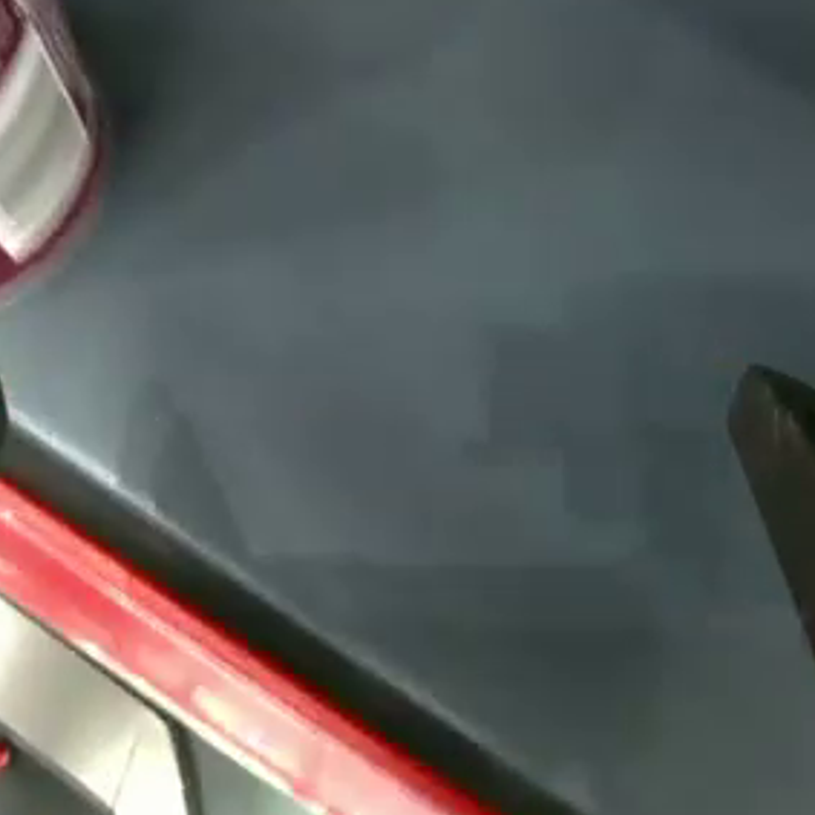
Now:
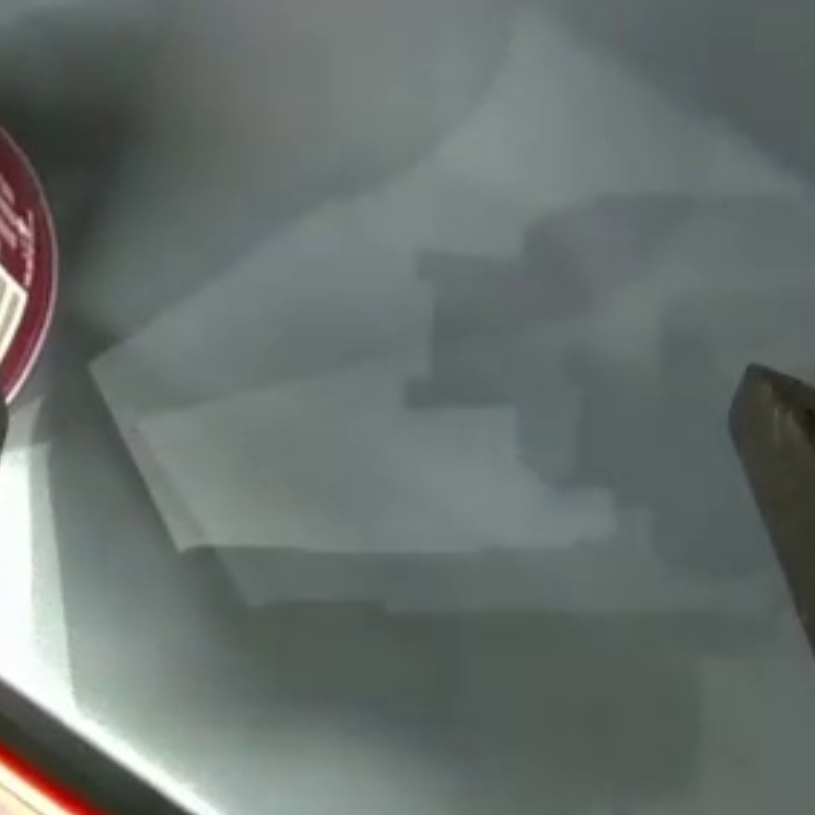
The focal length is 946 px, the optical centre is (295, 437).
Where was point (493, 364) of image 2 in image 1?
[417, 170]
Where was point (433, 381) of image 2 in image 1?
[366, 184]
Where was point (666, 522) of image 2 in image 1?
[564, 295]
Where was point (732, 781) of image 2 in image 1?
[622, 503]
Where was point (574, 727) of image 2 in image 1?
[486, 459]
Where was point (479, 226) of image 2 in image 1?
[404, 61]
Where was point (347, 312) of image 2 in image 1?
[294, 131]
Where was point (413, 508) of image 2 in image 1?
[349, 285]
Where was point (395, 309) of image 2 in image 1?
[335, 128]
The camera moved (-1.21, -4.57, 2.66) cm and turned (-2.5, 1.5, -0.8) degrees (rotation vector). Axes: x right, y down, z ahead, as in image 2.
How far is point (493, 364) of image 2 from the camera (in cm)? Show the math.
Same point in image 1: (417, 170)
Lens distortion: small
With the camera's turn undone = (417, 170) rotated by (2.5, -1.5, 0.8) degrees = (397, 127)
Disparity in y = 127 - 364 = -237 px
Pixels from centre = 127 - 437 = -310 px
Depth = (focal length * move down - pixels from centre * move ahead) / disparity = (946 * (-4.57) - (-310) * 2.66) / (-237) = (-4323.22 - (-824.6)) / (-237) = -3498.62 / (-237) = 14.8 cm
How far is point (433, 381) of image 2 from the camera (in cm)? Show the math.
Same point in image 1: (366, 184)
Lens distortion: small
With the camera's turn undone = (366, 184) rotated by (2.5, -1.5, 0.8) degrees = (346, 141)
Disparity in y = 141 - 381 = -240 px
Pixels from centre = 141 - 437 = -296 px
Depth = (focal length * move down - pixels from centre * move ahead) / disparity = (946 * (-4.57) - (-296) * 2.66) / (-240) = (-4323.22 - (-787.36)) / (-240) = -3535.86 / (-240) = 14.7 cm
